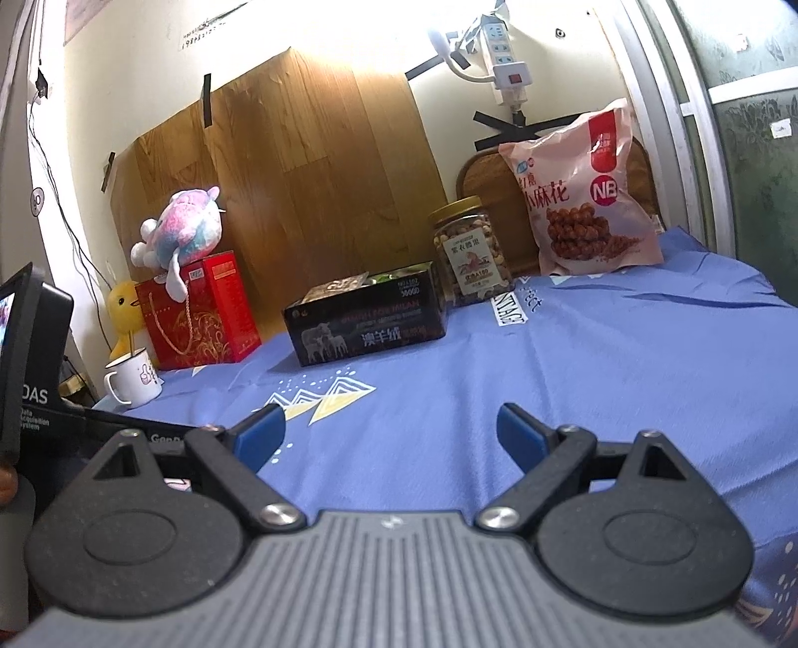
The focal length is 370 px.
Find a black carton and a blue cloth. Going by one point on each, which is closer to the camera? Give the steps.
Black carton: pixel (355, 316), depth ≈ 46.8 cm
Blue cloth: pixel (686, 347), depth ≈ 23.8 cm
Comparison: 23.8 < 46.8
Closer to the camera: blue cloth
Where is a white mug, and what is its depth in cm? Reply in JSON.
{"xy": [137, 381], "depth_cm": 52.6}
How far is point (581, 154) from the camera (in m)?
0.438
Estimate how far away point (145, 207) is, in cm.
70.3
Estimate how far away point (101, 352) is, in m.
0.772
